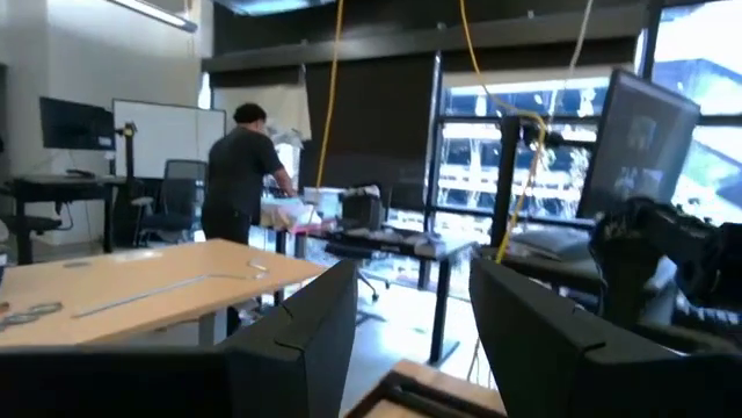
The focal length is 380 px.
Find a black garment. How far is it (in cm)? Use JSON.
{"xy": [244, 156], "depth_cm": 216.2}
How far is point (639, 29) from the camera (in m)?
2.913
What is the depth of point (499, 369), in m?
0.085
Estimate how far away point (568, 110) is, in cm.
322.3
